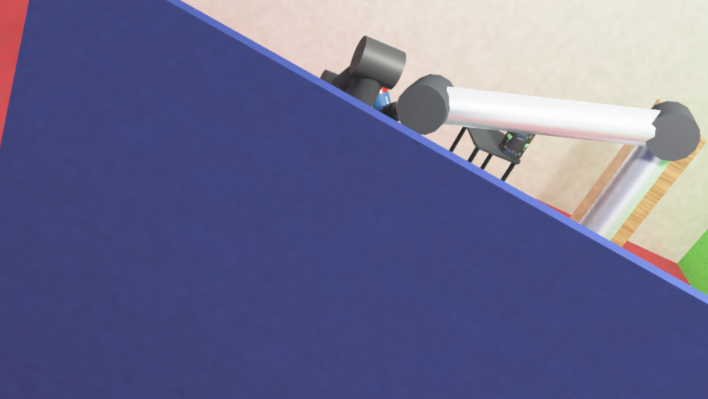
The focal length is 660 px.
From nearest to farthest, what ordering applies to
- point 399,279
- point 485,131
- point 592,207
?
point 399,279
point 592,207
point 485,131

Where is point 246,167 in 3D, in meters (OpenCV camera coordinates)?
(-0.117, -0.034, 0.714)

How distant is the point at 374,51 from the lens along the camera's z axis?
3.752 feet

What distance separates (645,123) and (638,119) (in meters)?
0.016

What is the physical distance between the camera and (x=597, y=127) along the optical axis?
1.246 metres

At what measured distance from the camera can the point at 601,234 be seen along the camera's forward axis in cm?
137.4

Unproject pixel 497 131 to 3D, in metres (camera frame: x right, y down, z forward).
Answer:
(0.404, -0.191, 1.854)

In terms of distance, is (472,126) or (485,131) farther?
(485,131)

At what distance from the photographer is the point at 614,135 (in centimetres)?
125.7

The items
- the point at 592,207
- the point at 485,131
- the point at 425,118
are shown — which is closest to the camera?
the point at 425,118

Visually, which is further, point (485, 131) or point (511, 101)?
point (485, 131)

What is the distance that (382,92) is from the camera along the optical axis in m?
1.452

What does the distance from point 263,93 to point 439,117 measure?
582 millimetres

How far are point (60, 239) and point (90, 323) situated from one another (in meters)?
0.124

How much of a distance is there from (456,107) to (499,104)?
82 mm

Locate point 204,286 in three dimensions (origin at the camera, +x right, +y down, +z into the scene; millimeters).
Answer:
(-180, 105, 794)

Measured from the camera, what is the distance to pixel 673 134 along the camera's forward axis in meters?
1.246

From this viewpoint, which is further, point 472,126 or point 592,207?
point 592,207

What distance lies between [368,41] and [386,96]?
12.54 inches

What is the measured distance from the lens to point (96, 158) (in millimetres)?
765

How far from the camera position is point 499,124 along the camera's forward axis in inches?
48.80

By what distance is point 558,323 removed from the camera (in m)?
0.682

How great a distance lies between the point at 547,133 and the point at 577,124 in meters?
0.056
